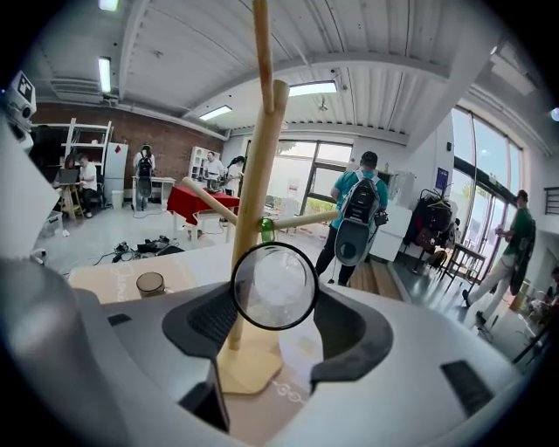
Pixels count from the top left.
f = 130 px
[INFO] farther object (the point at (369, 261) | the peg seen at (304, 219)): the point at (369, 261)
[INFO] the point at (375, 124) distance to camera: 6.8 feet
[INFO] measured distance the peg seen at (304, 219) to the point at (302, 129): 12.5 feet
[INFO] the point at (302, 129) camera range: 9.9 feet
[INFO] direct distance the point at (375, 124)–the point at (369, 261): 9.4 feet
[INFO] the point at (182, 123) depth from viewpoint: 9.8 feet
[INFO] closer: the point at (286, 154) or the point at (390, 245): the point at (390, 245)
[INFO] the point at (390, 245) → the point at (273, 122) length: 9.7 feet
